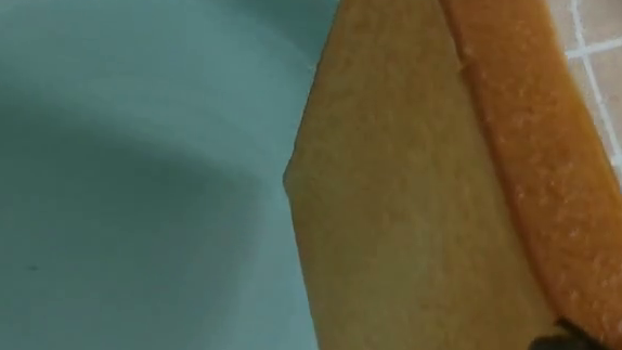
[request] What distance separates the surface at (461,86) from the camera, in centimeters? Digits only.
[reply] 12.7
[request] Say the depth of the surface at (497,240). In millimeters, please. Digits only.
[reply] 120
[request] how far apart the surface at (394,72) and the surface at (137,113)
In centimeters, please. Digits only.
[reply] 10.4
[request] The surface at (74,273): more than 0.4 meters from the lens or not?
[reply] no
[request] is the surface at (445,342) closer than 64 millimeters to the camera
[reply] no
